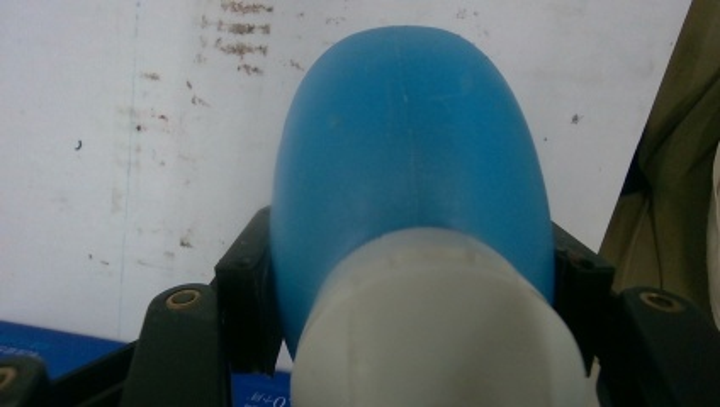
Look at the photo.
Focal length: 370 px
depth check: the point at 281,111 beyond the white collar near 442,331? yes
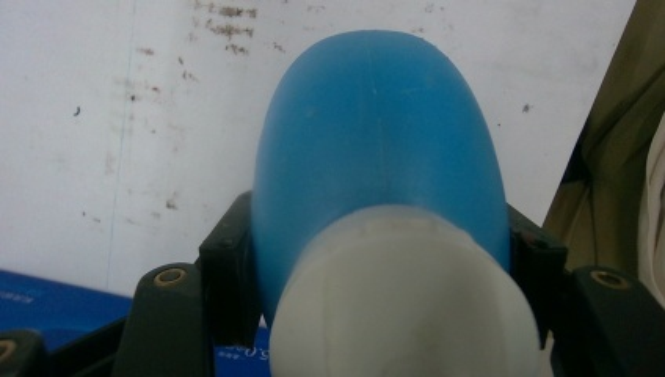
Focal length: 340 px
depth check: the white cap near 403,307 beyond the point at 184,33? no
